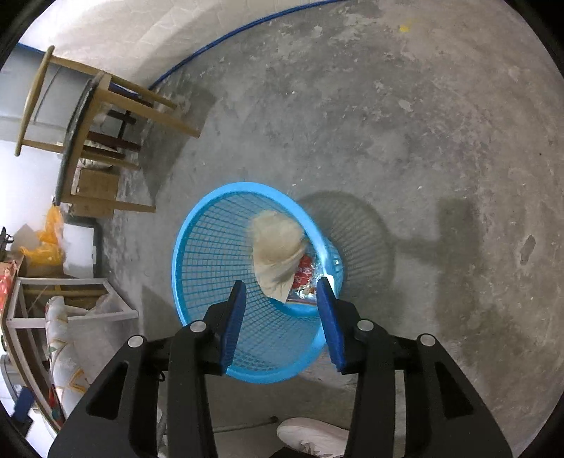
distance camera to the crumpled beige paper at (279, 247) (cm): 37
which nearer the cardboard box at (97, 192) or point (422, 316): point (422, 316)
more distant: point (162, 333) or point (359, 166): point (162, 333)
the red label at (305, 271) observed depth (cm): 39
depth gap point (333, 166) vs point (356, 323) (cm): 34
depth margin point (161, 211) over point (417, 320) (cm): 40
